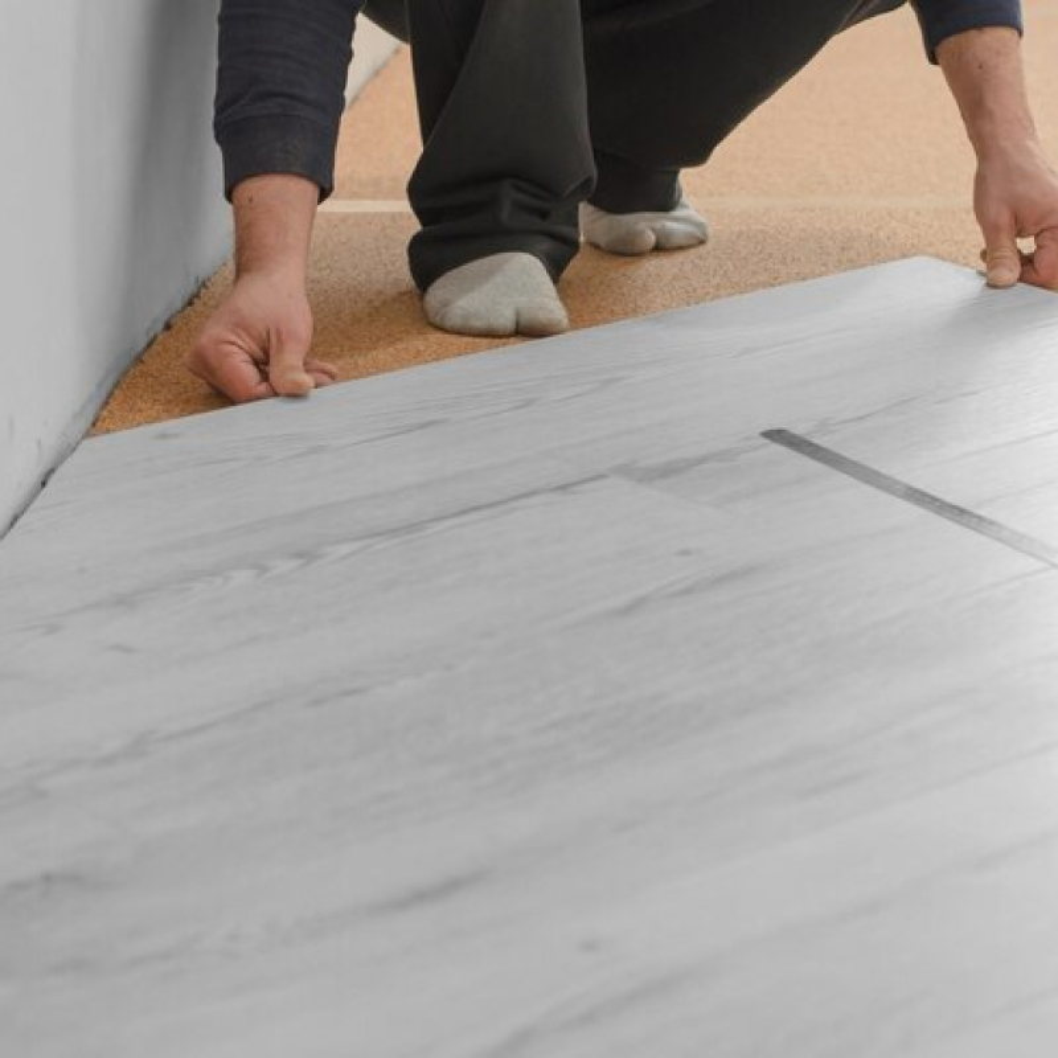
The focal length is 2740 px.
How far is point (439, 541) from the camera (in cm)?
168.2
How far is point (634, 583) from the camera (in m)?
1.627
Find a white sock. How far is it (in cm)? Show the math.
Pixel: (496, 299)
Opposite edges: (425, 298), (561, 302)
Apparent size = √((561 - 425)² + (302 - 298)²) = 136 px
Physical size ≈ 10.5 cm
Depth = focal length × physical size / apparent size = 2740 × 10.5 / 136 = 211.5 cm
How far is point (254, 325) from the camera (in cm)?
193.5
